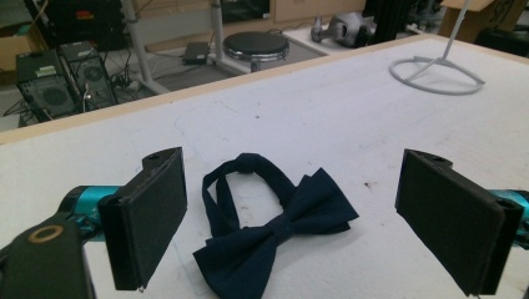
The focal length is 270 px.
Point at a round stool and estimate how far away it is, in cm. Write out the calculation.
Location: (253, 46)
Endpoints: (225, 52), (287, 52)
Span in the image = 287 - 225 = 62 px
Real span ≈ 28.2 cm
Distance from the camera = focal length × real span / span in the image = 270 × 28.2 / 62 = 122.8 cm
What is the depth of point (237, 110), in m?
0.352
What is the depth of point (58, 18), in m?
1.974
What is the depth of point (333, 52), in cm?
225.6
